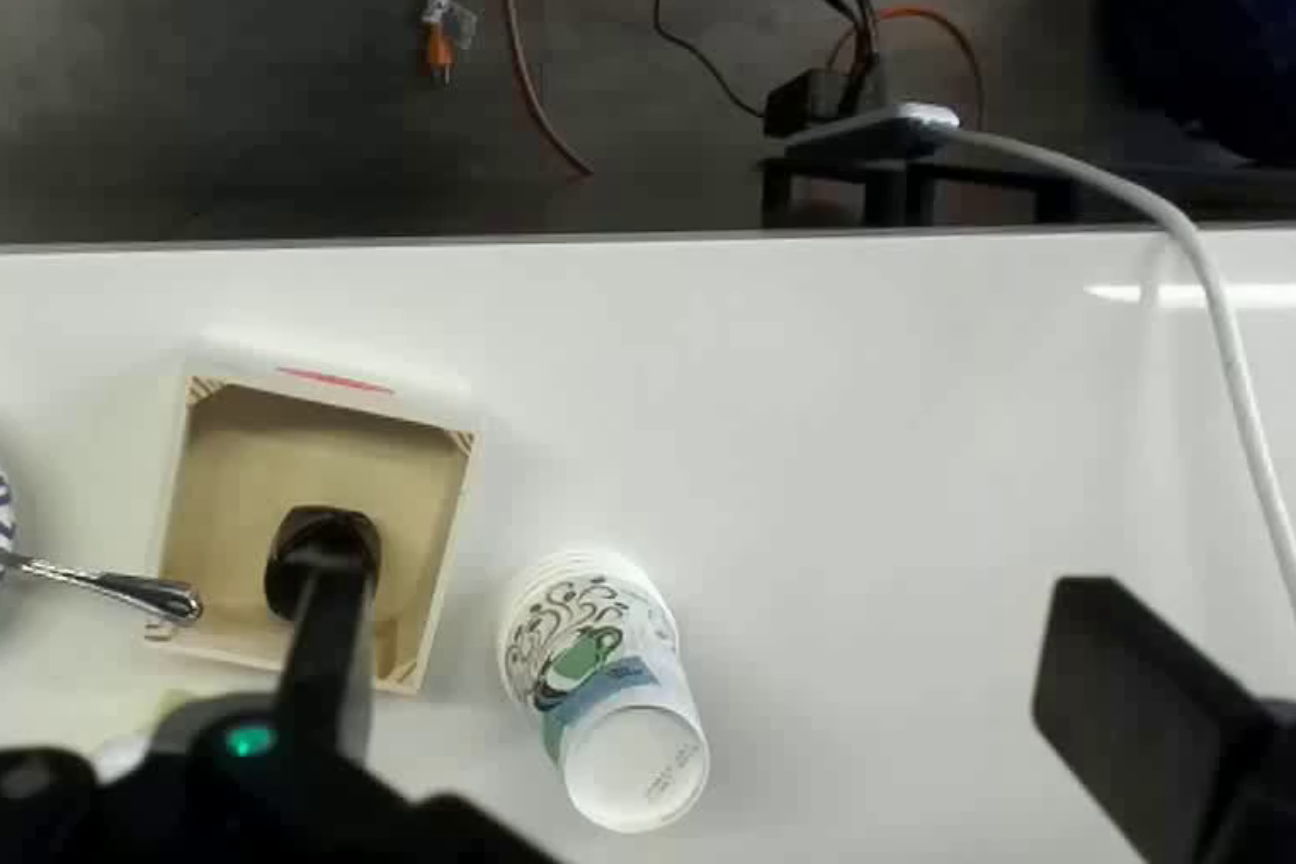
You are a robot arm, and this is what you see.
<question>Does the width of the cup @ [597, 686] exceed 0.1 m?</question>
<answer>No.</answer>
